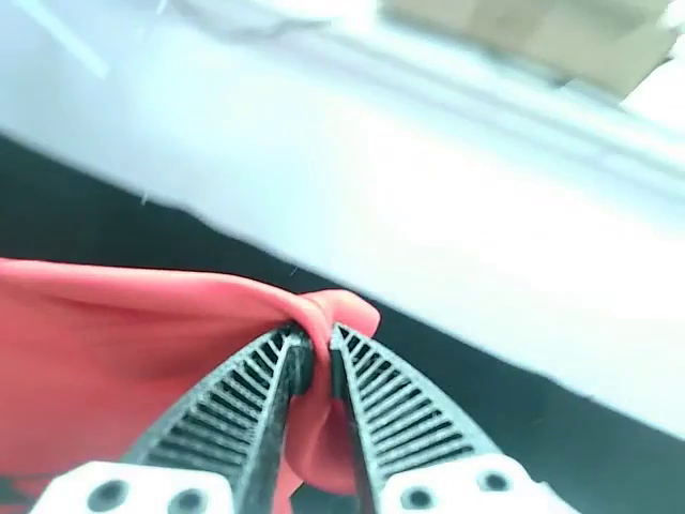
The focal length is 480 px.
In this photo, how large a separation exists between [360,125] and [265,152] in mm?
95

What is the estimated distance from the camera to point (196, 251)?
1.676 feet

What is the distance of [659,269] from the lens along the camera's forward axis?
0.399 metres

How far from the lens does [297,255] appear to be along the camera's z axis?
0.511 meters

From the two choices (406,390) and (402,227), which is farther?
(402,227)

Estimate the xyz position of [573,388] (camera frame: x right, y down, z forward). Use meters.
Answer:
(0.242, 0.142, 0.500)

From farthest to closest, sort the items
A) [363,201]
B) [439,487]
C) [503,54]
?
[363,201] > [503,54] > [439,487]

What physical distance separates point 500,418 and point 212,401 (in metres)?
0.421

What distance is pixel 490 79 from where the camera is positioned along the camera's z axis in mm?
347

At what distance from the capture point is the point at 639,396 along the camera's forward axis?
0.479 m

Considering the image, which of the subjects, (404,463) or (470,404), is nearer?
(404,463)

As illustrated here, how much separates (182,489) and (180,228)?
48.6cm

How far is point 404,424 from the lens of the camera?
91 millimetres

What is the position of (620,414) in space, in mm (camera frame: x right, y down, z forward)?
(282, 164, 485)

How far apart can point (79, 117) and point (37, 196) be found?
0.348 ft

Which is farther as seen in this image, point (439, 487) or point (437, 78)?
point (437, 78)

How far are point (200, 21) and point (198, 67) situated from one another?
0.128 feet

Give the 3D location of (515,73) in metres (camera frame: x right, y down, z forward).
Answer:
(0.126, -0.124, 0.344)

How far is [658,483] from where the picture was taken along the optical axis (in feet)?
1.436

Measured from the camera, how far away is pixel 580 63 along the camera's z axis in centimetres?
32.1

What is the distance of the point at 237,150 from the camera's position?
1.472 feet

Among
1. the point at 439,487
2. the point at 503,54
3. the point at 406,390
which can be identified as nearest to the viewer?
the point at 439,487

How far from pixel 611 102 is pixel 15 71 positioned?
521 mm
